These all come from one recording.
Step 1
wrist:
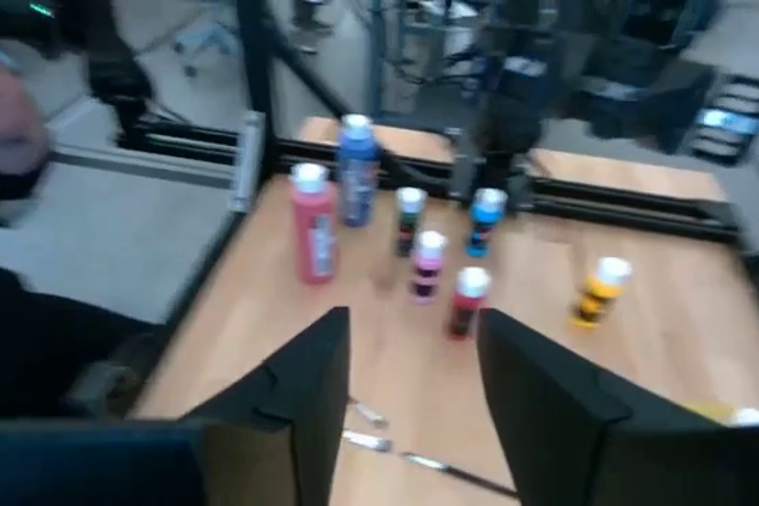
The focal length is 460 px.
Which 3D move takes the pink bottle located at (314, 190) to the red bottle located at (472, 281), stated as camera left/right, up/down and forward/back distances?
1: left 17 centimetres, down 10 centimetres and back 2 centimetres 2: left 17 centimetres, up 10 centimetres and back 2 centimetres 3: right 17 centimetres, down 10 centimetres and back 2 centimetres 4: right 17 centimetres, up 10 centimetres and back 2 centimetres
3
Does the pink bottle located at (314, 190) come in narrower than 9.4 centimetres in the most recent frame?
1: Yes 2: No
1
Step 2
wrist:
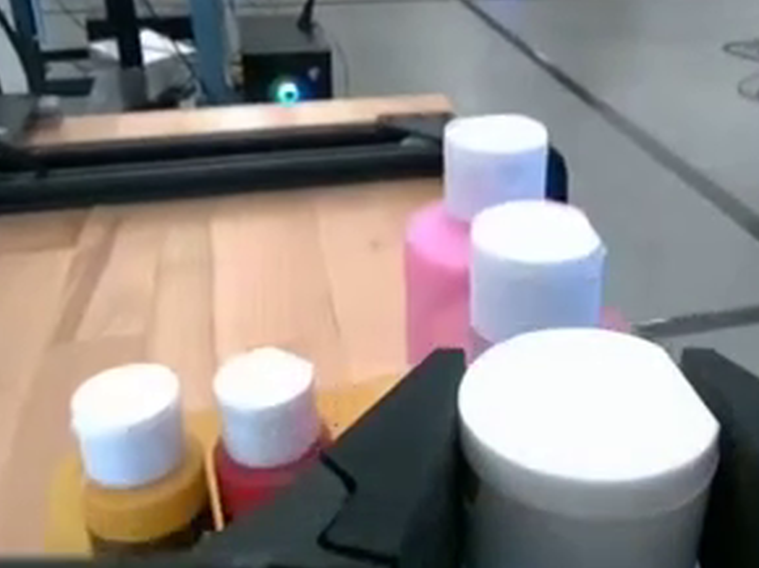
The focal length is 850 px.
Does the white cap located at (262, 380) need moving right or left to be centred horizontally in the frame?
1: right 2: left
1
